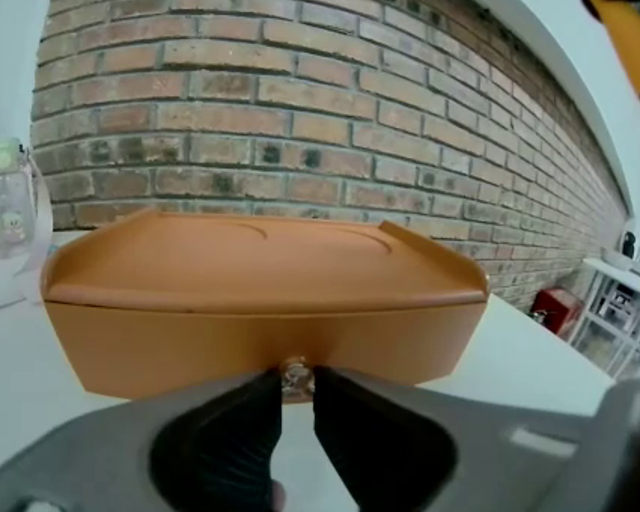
Operator: The small shiny knob seen at (295, 378) vs pixel (151, 100): is the first one nearer the camera?
[1] No [2] Yes
Robot: 2
Operator: Is pixel (154, 366) more than 8 centimeters from where the picture was taken?
[1] No [2] Yes
Robot: 2
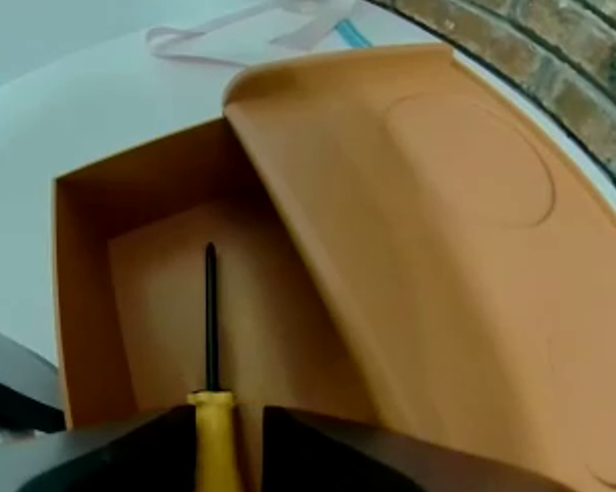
Operator: Pixel (17, 65) vs pixel (93, 210): is the first one nearer the camera?
[1] No [2] Yes
Robot: 1
Operator: Is pixel (79, 91) more than 10 centimeters from where the picture was taken?
[1] No [2] Yes
Robot: 2
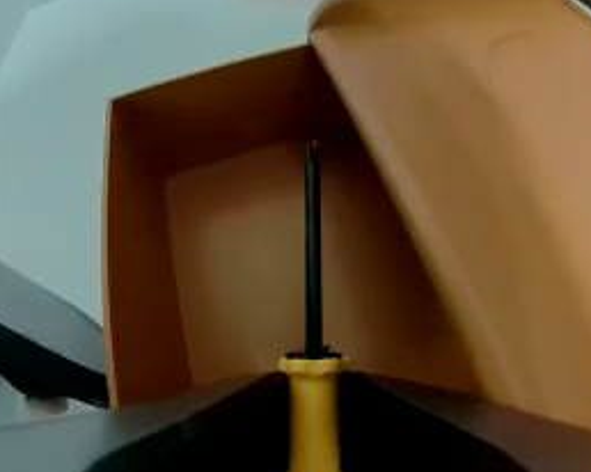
Operator: Pixel (195, 406) vs the open container seen at (136, 250): is the first one nearer the camera?
[1] No [2] Yes
Robot: 2
Operator: Is pixel (312, 271) more than 5 centimeters from where the picture was taken?
[1] Yes [2] No
Robot: 1
